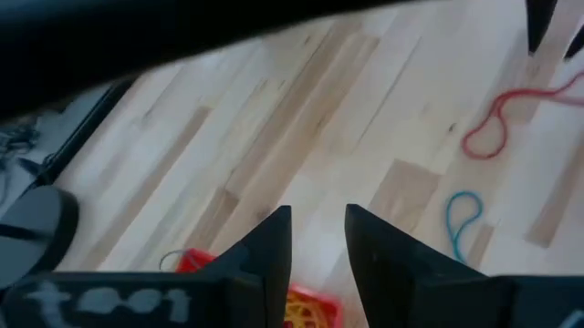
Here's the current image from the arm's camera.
1. In your own frame, how far and which ways do you need to move to touch the red basket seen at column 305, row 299?
Left: 0.1 centimeters, down: 13.6 centimeters, forward: 10.1 centimeters.
